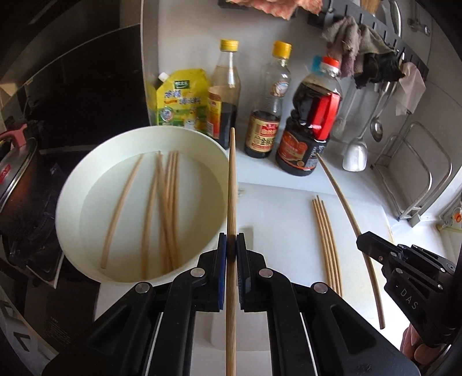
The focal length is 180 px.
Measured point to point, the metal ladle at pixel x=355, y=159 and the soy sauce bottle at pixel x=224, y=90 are thirty-seven centimetres apart.
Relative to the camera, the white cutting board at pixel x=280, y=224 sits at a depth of twenty-eight centimetres.
